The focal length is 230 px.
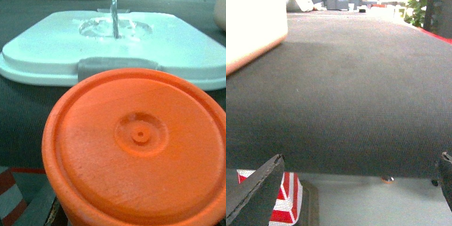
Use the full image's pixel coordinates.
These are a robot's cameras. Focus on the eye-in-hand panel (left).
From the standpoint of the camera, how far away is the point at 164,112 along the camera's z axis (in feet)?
0.211

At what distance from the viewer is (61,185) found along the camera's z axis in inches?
2.19

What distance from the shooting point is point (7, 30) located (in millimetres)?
373

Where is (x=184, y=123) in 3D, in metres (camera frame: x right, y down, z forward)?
(0.019, 0.003, 0.064)

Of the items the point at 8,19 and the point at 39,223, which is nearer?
the point at 39,223

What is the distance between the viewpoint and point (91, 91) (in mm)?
66

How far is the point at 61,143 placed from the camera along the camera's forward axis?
5.9cm

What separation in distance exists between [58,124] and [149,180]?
0.091 ft

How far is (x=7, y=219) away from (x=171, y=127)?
72.7 cm

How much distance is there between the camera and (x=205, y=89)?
7.53 inches

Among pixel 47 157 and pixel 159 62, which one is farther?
pixel 159 62

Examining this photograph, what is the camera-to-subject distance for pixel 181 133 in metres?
0.063

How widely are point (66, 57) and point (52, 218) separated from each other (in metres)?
0.147

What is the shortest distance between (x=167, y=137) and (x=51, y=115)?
32 mm

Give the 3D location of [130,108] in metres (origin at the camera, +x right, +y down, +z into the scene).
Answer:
(0.005, -0.001, 0.064)

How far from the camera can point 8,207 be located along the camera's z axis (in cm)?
65.2

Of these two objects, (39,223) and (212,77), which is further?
(212,77)
